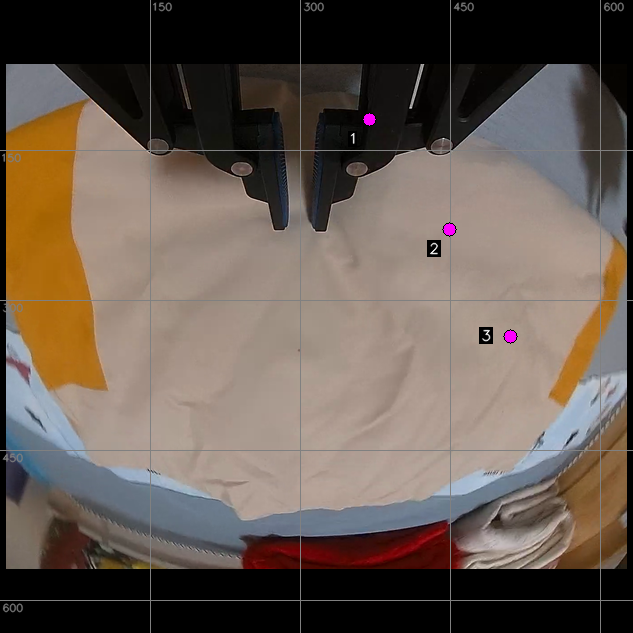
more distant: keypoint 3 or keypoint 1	keypoint 3
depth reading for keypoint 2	13.2 cm
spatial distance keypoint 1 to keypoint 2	9.8 cm
